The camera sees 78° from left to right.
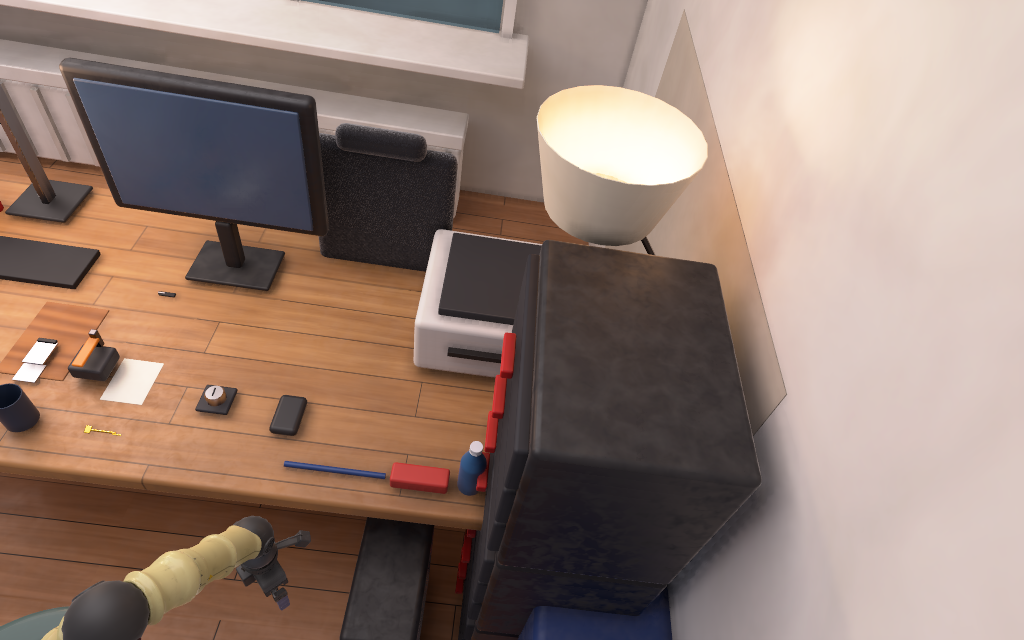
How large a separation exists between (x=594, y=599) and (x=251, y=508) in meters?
1.43

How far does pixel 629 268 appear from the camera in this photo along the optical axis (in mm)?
1309

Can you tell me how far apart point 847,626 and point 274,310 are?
1687 mm

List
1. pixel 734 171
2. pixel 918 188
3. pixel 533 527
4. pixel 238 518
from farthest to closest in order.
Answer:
pixel 238 518
pixel 734 171
pixel 533 527
pixel 918 188

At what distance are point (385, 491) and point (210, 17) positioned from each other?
86.54 inches

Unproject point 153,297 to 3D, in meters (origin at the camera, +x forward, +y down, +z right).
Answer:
(1.946, -0.069, -1.094)

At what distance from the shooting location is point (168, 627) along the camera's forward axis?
6.703 feet

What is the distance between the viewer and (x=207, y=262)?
2035 millimetres

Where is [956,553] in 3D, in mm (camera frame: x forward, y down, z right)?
(710, 260, 495)

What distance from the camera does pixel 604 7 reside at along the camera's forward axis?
2895 millimetres

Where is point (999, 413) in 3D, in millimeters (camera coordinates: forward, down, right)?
(680, 100, 519)

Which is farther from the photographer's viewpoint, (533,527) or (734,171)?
(734,171)

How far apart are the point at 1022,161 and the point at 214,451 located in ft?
5.61

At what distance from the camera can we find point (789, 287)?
1.18m

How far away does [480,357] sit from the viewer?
179.3 cm

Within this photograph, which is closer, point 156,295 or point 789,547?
point 789,547

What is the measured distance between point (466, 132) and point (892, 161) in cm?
250.4

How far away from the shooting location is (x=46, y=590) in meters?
2.06

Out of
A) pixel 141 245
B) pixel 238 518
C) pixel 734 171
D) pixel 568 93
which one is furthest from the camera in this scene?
pixel 238 518

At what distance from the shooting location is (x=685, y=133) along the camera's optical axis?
1392 millimetres

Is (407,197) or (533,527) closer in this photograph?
(533,527)

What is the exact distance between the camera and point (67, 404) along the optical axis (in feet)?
5.51

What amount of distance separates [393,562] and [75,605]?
1.03 metres
